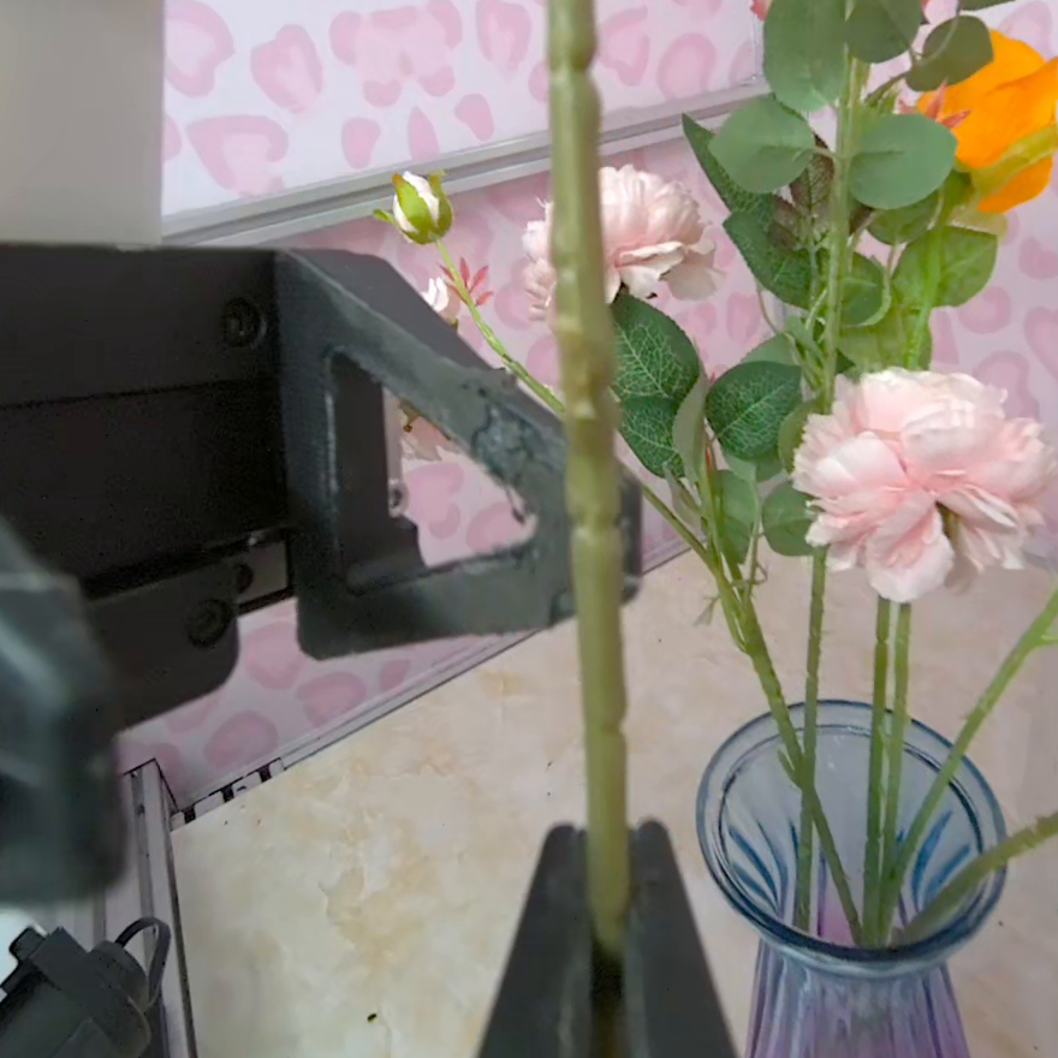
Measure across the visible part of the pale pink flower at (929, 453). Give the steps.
True span ~ 6.8 cm
Opposite edges: (882, 597), (956, 374)
Apparent span = sqrt((956 - 882)**2 + (597 - 374)**2) = 235 px
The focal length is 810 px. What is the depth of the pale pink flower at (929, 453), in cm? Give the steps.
Depth = focal length * true span / apparent span = 810 * 6.8 / 235 = 23.4 cm
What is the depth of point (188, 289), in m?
0.128
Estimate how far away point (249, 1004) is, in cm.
48.1
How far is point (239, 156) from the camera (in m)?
0.611
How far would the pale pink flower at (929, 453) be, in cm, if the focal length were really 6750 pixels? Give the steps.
Depth = focal length * true span / apparent span = 6750 * 6.8 / 235 = 195.3 cm
